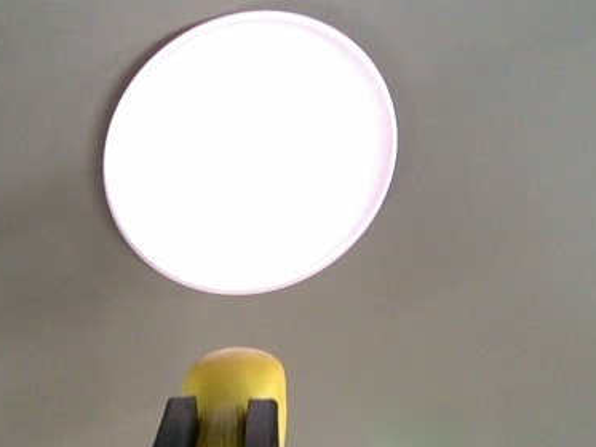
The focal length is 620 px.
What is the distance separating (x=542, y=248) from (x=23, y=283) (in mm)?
420

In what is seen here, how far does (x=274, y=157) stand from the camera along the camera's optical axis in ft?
1.377

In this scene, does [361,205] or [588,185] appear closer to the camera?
[361,205]

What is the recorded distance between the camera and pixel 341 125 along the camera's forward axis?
1.380 ft

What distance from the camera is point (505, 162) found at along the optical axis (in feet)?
1.606

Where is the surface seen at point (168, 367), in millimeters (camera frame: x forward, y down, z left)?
(486, 114, 102)

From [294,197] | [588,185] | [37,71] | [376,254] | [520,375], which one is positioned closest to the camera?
[37,71]

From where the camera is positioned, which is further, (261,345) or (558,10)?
(261,345)

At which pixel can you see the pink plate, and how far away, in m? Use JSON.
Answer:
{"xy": [250, 150], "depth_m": 0.412}

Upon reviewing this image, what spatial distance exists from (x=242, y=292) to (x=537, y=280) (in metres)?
0.276

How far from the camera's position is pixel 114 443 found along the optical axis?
505 millimetres

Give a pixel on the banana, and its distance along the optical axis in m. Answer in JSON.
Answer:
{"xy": [230, 383], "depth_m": 0.164}

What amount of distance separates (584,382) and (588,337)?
6.0cm

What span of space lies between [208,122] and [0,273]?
17.6 cm

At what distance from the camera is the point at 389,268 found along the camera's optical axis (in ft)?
1.656

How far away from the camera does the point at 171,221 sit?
16.32 inches

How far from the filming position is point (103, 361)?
0.465m

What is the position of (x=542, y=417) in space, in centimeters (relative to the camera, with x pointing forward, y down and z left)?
(65.4, 20.0, -25.1)

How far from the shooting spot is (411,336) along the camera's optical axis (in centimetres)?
54.6
